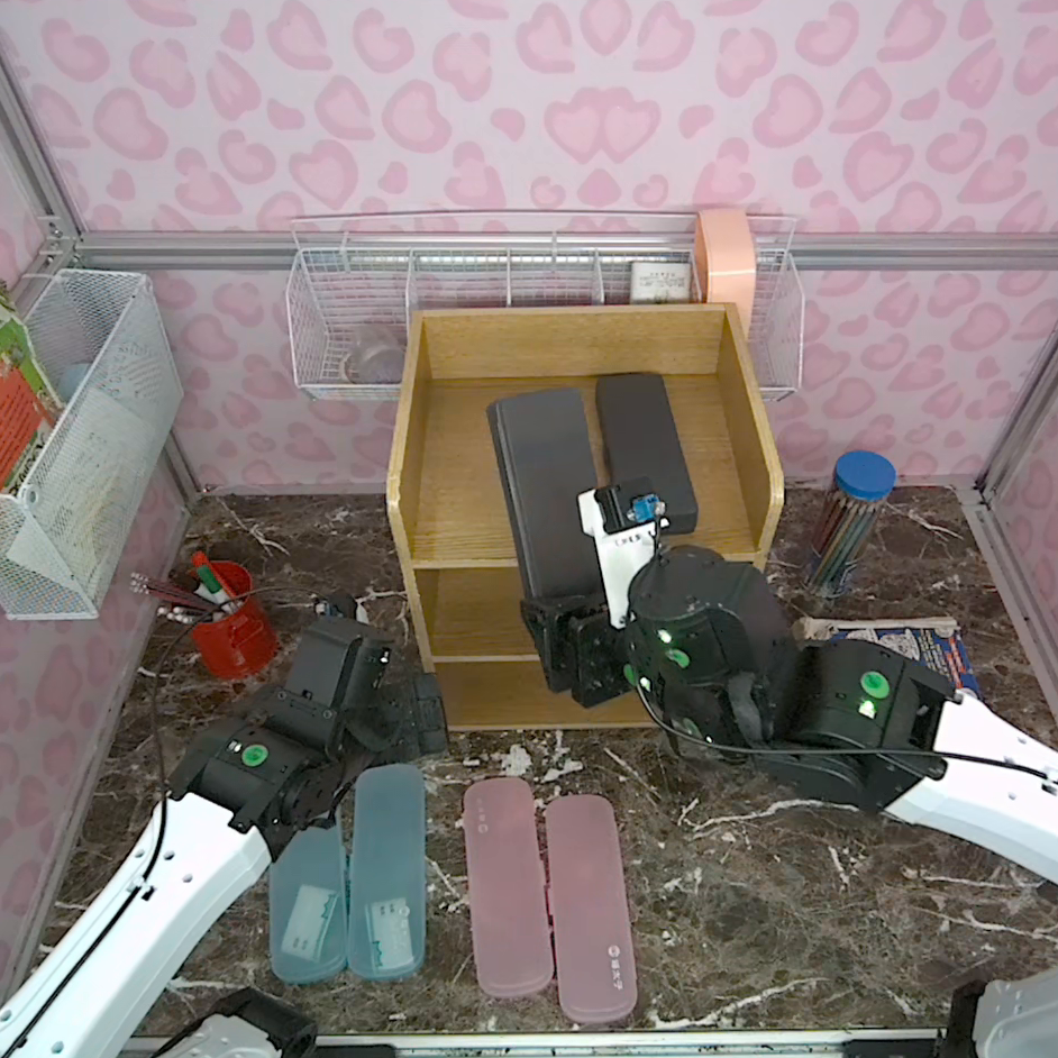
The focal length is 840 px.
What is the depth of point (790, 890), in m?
0.868
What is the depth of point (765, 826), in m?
0.911
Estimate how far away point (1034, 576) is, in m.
1.185
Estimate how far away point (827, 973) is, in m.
0.816
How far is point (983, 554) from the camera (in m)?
1.162
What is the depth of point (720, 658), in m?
0.446
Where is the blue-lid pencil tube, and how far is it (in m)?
(865, 480), 0.964 m
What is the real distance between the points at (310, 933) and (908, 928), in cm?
59.5
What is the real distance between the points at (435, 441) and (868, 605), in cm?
62.2
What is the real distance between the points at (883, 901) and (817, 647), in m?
0.514
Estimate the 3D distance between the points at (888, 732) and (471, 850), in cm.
56.2
